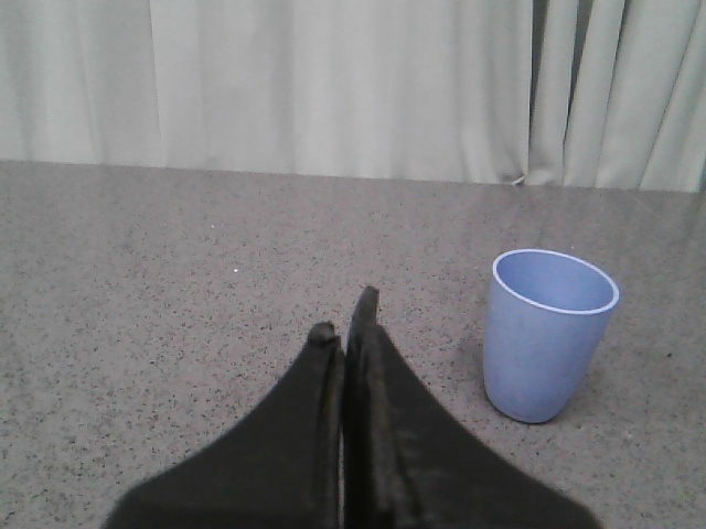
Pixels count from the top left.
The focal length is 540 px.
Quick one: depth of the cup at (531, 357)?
Around 0.345 m.
